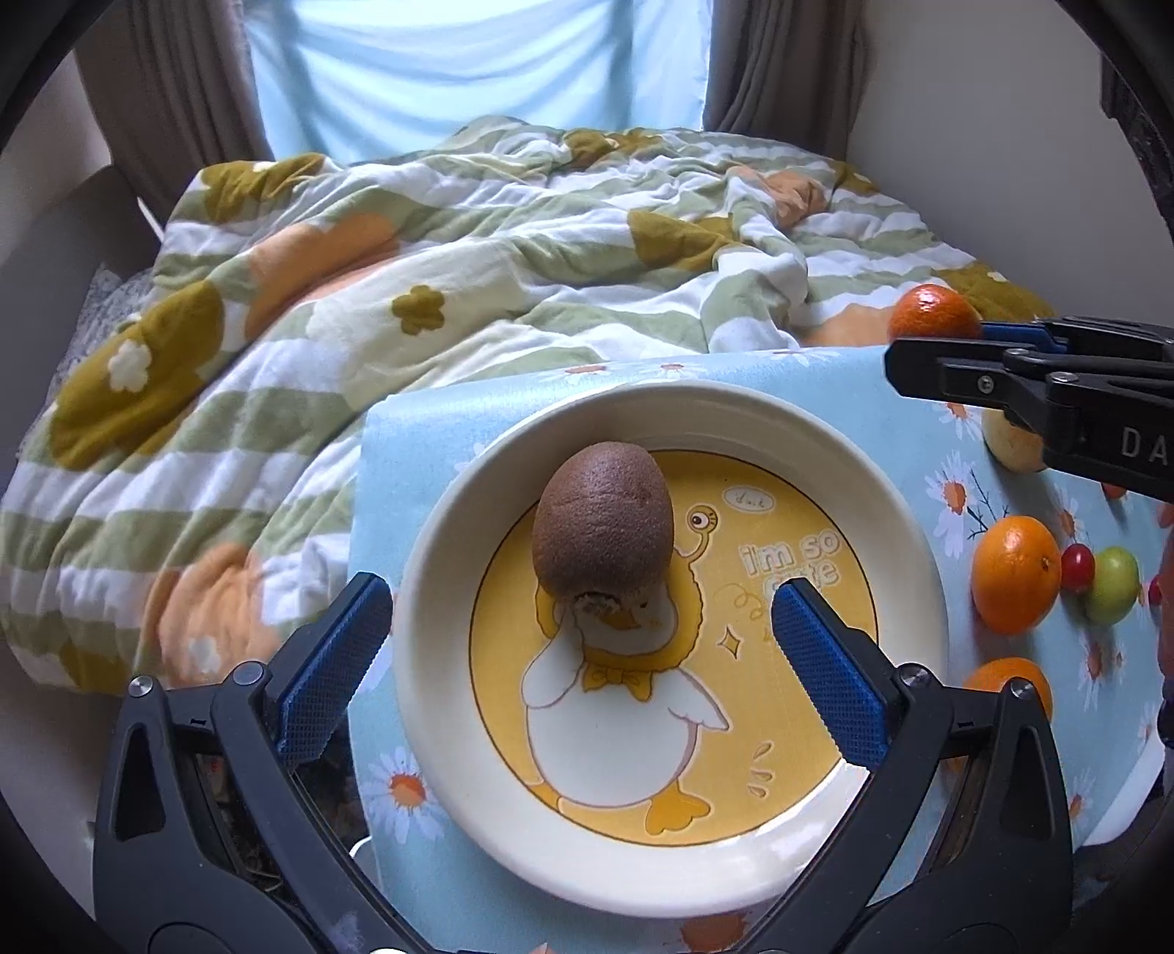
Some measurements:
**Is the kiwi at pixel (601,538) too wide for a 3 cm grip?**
Yes

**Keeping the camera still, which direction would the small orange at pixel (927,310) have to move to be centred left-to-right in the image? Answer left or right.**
left

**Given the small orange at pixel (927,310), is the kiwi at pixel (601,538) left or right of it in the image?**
left

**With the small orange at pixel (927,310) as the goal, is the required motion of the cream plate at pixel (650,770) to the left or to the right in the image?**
right

